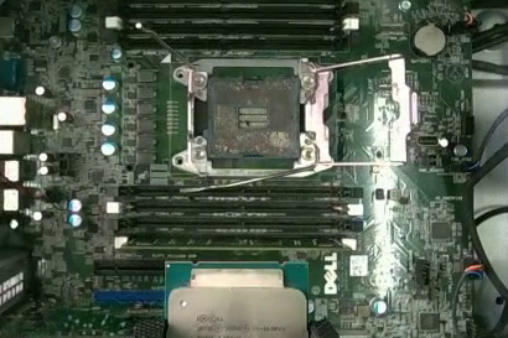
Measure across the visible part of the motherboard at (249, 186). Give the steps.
True size: about 27.9 cm
Endpoints: (23, 182), (458, 190)
Apparent size = sqrt((458 - 23)^2 + (190 - 182)^2) = 435 px
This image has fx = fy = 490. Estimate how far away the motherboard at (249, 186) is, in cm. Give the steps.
Depth = focal length * true size / apparent size = 490 * 27.9 / 435 = 31.4 cm
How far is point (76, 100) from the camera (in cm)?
31.8
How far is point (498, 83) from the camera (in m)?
0.332
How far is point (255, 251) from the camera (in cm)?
31.3
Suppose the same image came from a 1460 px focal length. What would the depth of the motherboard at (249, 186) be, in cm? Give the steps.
Depth = focal length * true size / apparent size = 1460 * 27.9 / 435 = 93.6 cm
